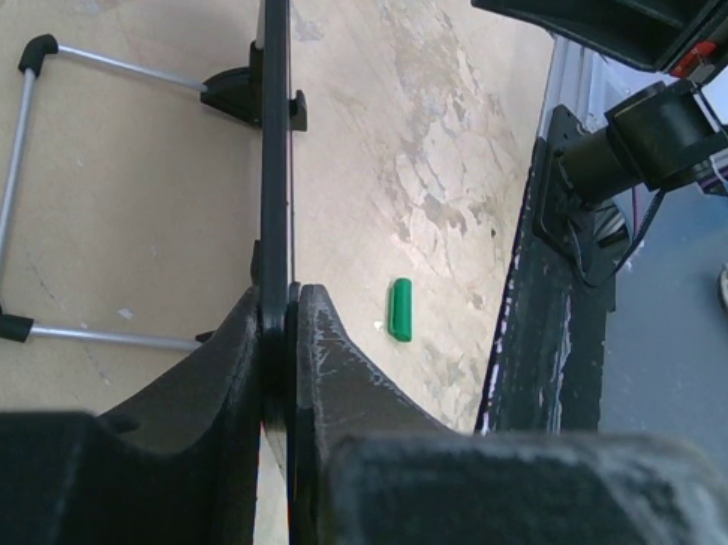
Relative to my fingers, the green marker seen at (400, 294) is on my right.
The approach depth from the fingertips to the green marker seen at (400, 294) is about 6.1 in.
